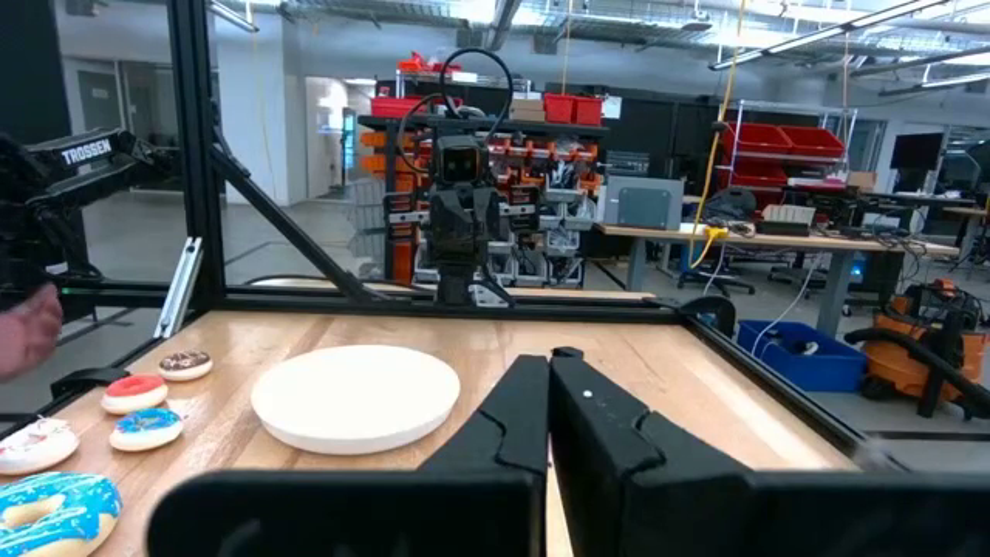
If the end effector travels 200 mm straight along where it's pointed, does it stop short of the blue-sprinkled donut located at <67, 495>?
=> no
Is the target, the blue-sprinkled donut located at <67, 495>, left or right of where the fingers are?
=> left
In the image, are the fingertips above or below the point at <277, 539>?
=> above
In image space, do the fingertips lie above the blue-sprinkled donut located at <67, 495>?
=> yes
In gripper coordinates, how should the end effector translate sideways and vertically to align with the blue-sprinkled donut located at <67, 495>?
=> left 274 mm, then down 175 mm
